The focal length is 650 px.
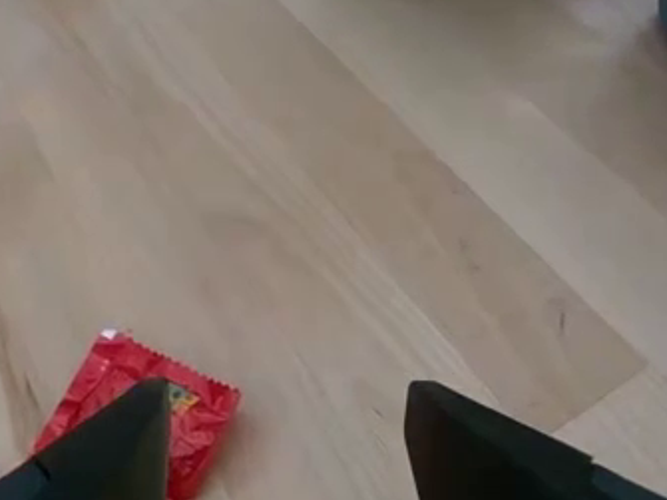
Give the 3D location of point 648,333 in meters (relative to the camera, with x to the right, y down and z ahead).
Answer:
(0.105, 0.029, 0.234)

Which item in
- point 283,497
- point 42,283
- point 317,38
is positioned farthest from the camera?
point 317,38

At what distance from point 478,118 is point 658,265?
0.298ft

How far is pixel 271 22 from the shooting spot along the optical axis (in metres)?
0.329

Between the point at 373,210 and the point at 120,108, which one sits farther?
the point at 120,108

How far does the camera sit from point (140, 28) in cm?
33.4

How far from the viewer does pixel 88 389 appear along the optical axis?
221 mm

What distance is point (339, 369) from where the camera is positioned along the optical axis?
231 mm

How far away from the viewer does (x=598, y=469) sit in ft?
0.255

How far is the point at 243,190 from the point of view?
27.5 centimetres

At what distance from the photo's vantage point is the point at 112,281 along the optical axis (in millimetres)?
254

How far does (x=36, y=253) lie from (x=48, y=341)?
4.4 centimetres

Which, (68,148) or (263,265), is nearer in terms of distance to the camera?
(263,265)

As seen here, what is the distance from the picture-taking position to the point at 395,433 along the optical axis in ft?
0.717

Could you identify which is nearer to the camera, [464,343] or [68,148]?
[464,343]

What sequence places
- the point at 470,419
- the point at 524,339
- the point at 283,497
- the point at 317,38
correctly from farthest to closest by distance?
1. the point at 317,38
2. the point at 524,339
3. the point at 283,497
4. the point at 470,419

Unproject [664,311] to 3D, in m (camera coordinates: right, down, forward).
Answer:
(0.111, 0.022, 0.238)

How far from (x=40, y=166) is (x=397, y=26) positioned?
0.595 feet

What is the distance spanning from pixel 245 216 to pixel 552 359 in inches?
5.02

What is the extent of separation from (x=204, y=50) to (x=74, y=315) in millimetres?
151

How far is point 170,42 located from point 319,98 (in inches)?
3.50

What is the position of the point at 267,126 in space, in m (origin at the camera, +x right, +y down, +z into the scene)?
(-0.031, -0.055, 0.293)

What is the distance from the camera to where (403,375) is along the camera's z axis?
0.230 meters
